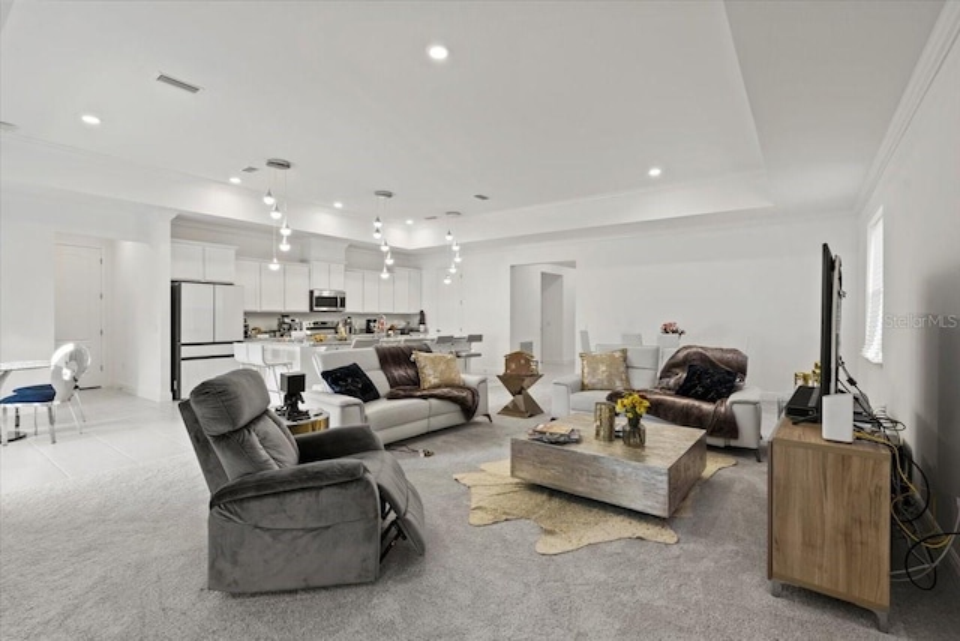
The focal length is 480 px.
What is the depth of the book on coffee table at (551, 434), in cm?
330.9
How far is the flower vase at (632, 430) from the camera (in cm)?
317.2
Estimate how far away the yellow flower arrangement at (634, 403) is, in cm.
318.4
